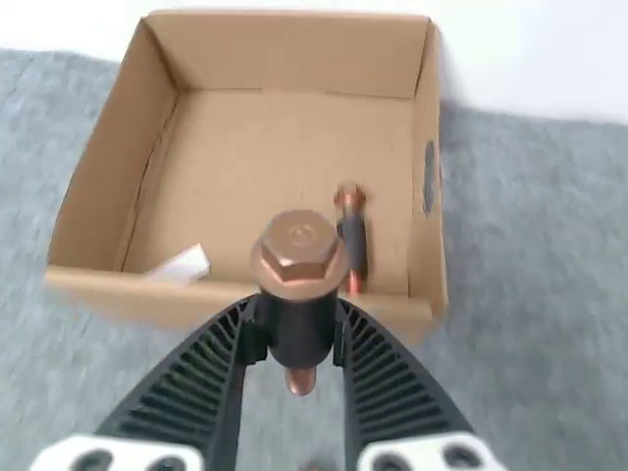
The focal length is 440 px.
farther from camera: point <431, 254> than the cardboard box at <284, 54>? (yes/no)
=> No
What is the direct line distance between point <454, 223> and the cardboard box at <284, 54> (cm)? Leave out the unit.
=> 17.3
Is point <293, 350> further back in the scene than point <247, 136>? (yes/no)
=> No
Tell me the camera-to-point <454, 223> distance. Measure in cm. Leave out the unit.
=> 29.9
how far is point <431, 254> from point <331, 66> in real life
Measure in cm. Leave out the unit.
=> 17.3
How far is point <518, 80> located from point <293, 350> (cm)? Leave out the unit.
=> 28.2
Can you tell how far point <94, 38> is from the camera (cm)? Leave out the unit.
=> 35.9
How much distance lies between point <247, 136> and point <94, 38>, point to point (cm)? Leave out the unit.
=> 15.5
